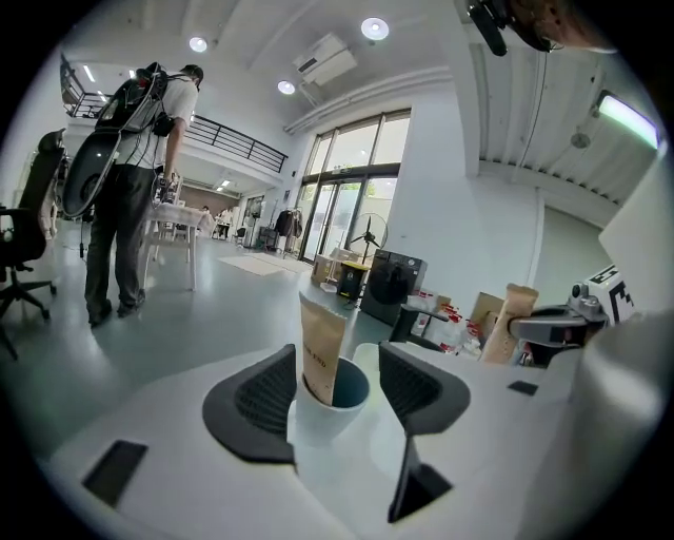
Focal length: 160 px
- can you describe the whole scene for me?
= a gripper with dark jaws is around a light cup holding a brown packet on a white surface, and another gripper on the right is holding a similar packet. behind them is a large white room with a shiny greenish floor, tall glass doors, a fan and a black appliance. a person wearing a backpack-like rig stands on the left near a table.
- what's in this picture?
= a fisheye view from a gripper shows a cup with a brown paper packet in it between two black jaws, with a big bright room behind.
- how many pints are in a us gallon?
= there are 8 pints in a us gallon.
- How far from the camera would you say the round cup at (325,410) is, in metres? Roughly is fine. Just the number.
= 0.1
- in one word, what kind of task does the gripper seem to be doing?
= grasping
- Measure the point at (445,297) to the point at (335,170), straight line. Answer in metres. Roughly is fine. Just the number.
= 3.9
